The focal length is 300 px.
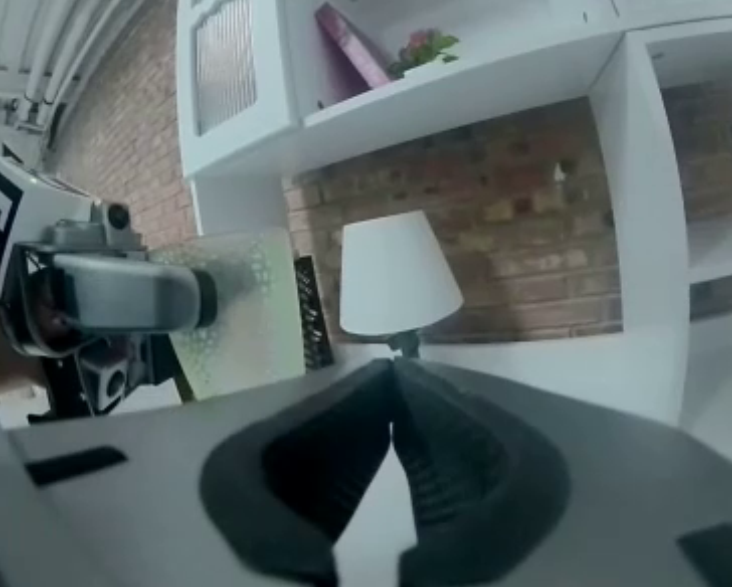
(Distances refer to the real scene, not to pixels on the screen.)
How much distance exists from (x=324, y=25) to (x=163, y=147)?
1.04m

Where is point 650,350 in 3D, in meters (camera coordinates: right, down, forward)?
(0.369, 0.100, 0.316)

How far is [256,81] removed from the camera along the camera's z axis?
359 mm

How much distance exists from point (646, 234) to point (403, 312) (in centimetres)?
33.4

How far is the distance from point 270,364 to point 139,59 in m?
1.83

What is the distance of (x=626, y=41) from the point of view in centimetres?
16.3

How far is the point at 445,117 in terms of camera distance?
1.361 feet

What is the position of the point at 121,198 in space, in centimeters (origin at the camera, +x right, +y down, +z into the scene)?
(-133.8, -43.5, 136.9)

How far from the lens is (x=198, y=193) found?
521 mm

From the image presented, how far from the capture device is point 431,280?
1.477ft

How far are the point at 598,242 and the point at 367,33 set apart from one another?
0.64 meters

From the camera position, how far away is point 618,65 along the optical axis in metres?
0.20

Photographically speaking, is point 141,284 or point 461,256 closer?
point 141,284

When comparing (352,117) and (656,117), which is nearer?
(656,117)

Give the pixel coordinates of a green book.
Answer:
(238, 306)

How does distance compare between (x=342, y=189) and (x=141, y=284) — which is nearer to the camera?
(x=141, y=284)

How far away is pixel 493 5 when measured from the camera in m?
0.36

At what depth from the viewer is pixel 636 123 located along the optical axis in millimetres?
215
